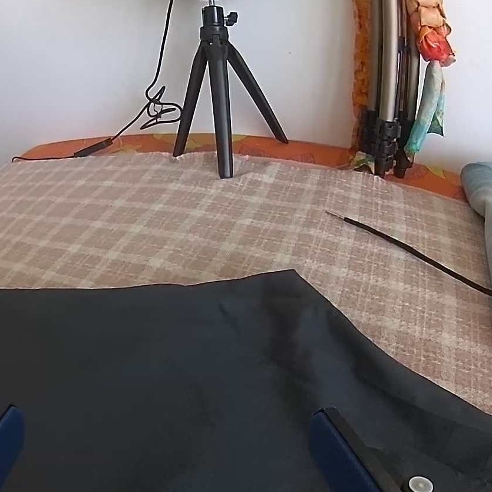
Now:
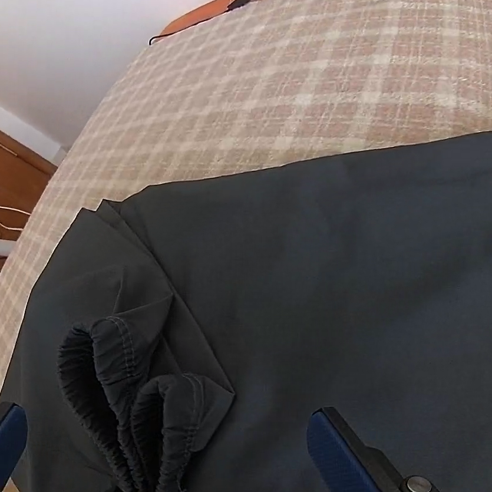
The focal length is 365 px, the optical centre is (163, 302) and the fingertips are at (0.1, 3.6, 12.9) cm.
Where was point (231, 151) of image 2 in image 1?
[17, 273]
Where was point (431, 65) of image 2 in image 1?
[163, 237]
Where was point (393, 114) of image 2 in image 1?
[119, 268]
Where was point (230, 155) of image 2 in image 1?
[16, 275]
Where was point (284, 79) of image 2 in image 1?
[70, 230]
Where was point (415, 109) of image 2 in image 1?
[133, 266]
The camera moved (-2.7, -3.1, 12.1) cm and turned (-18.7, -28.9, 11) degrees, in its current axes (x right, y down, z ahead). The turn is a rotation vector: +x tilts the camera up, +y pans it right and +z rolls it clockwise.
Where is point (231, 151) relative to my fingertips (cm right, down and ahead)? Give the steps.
Match in image 1: (17, 273)
Lens distortion: too large to triangulate
Depth ≈ 22.9 cm
Right of the camera ≈ 4.6 cm
Down from the camera ≈ -10.2 cm
From the fingertips = (right, down, depth) - fingertips = (4.6, -10.2, 22.9) - (0.1, 3.6, 12.9) = (4.5, -13.8, 10.0) cm
Between the fingers? no
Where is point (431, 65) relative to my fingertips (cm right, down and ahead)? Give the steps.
Match in image 1: (163, 237)
Lens distortion: too large to triangulate
Depth ≈ 13.6 cm
Right of the camera ≈ 15.9 cm
Down from the camera ≈ -14.0 cm
From the fingertips = (right, down, depth) - fingertips = (15.9, -14.0, 13.6) - (0.1, 3.6, 12.9) = (15.8, -17.6, 0.7) cm
Between the fingers? no
